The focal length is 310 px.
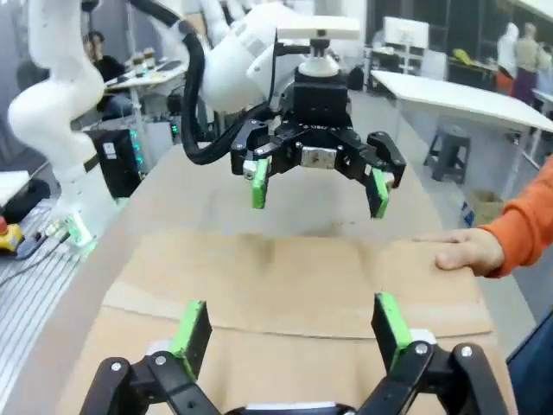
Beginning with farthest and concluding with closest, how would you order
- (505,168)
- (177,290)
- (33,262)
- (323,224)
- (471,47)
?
(471,47) > (505,168) > (33,262) > (323,224) > (177,290)

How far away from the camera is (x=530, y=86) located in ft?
8.263

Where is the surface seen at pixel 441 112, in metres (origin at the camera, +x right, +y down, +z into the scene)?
(0.759, -0.474, 1.247)

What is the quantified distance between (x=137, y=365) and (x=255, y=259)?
0.660 feet

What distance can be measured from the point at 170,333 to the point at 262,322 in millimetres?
72

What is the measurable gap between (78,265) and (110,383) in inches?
26.08

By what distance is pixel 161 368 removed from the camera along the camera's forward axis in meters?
0.090

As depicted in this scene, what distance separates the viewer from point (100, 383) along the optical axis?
77mm

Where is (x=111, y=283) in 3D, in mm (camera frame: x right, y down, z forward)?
(-240, 97, 400)

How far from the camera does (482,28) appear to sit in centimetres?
413.2

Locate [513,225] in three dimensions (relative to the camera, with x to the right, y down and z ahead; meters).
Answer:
(0.277, 0.011, 0.292)

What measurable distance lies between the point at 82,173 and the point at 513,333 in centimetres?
185.3

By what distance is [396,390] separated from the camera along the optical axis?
78 millimetres

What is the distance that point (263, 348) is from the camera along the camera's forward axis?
21.8 cm

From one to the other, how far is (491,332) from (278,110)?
326mm

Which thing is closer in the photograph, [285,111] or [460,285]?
[460,285]

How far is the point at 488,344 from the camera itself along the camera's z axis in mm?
203

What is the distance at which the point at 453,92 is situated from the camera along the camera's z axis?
4.633ft

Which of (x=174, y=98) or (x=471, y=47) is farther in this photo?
(x=471, y=47)

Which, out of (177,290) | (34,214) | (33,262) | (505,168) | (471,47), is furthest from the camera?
(471,47)

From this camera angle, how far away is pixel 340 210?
54.0 centimetres

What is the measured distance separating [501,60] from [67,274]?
216.80 inches

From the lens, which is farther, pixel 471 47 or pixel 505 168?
pixel 471 47
